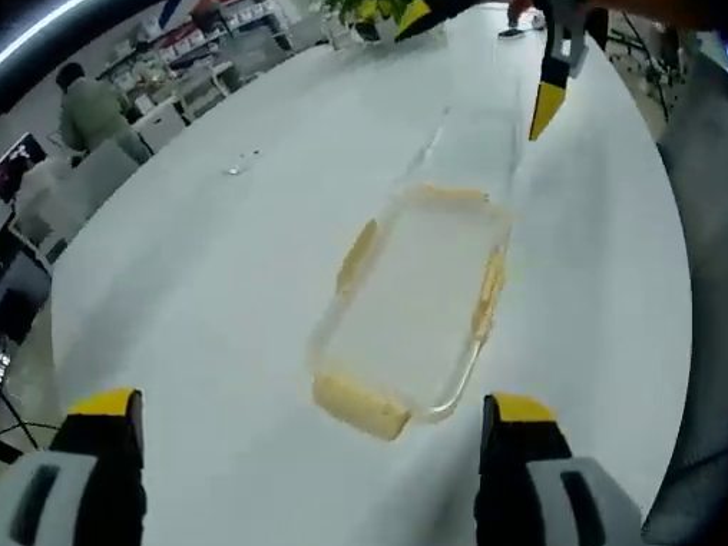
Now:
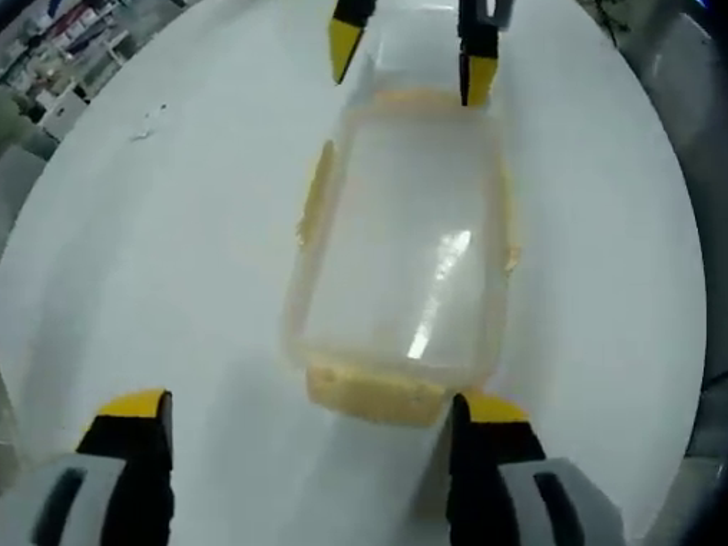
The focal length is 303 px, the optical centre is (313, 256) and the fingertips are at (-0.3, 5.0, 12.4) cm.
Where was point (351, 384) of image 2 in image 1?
[344, 392]
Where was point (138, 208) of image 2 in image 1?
[217, 233]
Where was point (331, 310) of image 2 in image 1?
[345, 341]
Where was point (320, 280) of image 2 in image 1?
[343, 319]
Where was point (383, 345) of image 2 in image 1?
[376, 372]
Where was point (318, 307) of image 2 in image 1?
[337, 337]
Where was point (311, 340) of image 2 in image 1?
[325, 361]
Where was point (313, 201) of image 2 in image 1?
[350, 260]
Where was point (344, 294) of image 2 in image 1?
[357, 332]
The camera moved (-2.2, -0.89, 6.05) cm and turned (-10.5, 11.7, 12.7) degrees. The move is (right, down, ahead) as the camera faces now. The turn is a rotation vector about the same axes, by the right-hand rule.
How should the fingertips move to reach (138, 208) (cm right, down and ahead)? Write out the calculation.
Match in image 1: (217, 233)
Lens distortion: too large to triangulate
Estimated depth ≈ 25.9 cm
Right of the camera ≈ -17.3 cm
Down from the camera ≈ -4.7 cm
Offset = (right, down, depth) - fingertips = (-17.3, -4.7, 25.9) - (-0.3, 5.0, 12.4) = (-17.0, -9.7, 13.5) cm
Between the fingers? no
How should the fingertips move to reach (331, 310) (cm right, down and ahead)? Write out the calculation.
Match in image 1: (345, 341)
Lens distortion: small
Without the rotation = (345, 341) rotated by (10.5, -11.7, -12.7) degrees = (294, 281)
Disparity in x = 294 - 331 = -37 px
Pixels from centre = 294 - 313 = -19 px
Depth = (focal length · move right - pixels from centre · move ahead) / disparity = (303 · (-2.2) - (-19) · 6.05) / (-37) = (-666.6 - (-114.95)) / (-37) = -551.65 / (-37) = 14.9 cm
Right of the camera = (x - centre x) · depth / focal length = (331 - 313) · 14.9 / 303 = 0.9 cm
Down from the camera = (y - centre y) · depth / focal length = (310 - 256) · 14.9 / 303 = 2.7 cm
Offset = (right, down, depth) - fingertips = (0.9, 2.7, 14.9) - (-0.3, 5.0, 12.4) = (1.2, -2.3, 2.5) cm
Between the fingers? no
